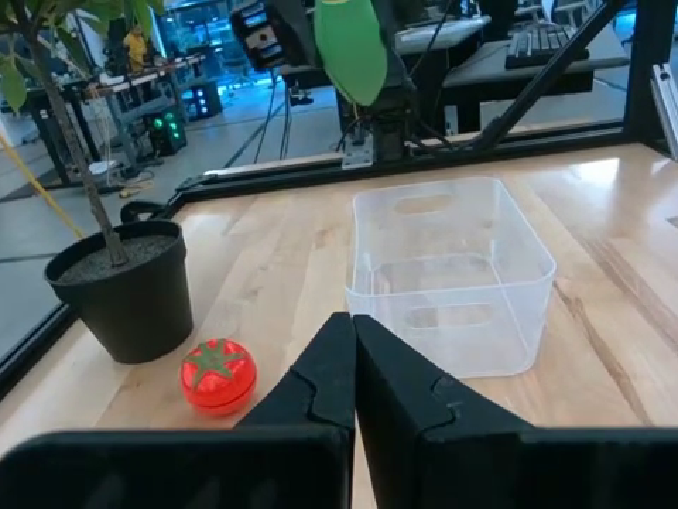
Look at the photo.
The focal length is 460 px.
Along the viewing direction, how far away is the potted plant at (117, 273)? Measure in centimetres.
35.7

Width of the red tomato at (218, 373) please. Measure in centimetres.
5.3

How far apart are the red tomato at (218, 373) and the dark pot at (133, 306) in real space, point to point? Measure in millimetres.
107

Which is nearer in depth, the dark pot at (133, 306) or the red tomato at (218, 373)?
red tomato

